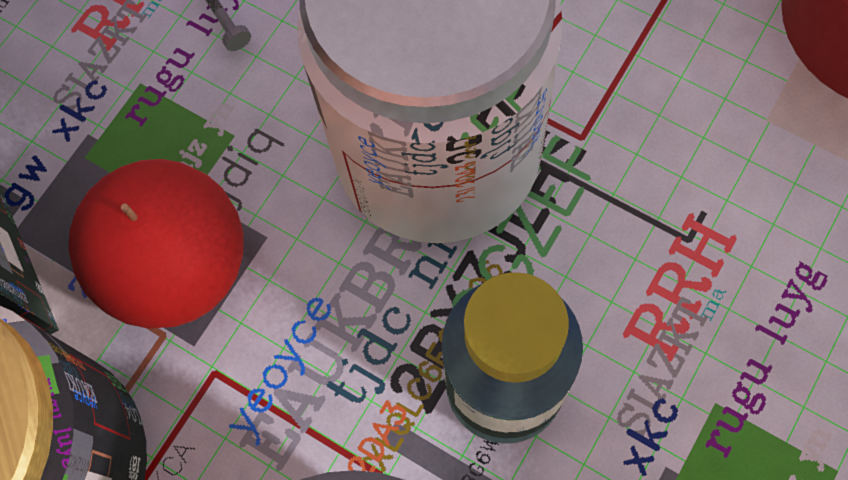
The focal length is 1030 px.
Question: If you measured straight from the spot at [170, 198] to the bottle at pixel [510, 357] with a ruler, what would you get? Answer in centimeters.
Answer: 13.7

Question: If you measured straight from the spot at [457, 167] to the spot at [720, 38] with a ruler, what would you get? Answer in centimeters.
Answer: 16.2

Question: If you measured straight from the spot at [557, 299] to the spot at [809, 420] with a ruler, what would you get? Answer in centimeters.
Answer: 13.9

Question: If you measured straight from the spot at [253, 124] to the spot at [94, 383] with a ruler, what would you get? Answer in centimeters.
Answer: 13.3

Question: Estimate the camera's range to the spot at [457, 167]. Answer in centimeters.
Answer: 32.8

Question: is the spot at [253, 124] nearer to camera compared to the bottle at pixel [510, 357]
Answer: no

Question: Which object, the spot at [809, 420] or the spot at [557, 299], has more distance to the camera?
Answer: spot at [809, 420]

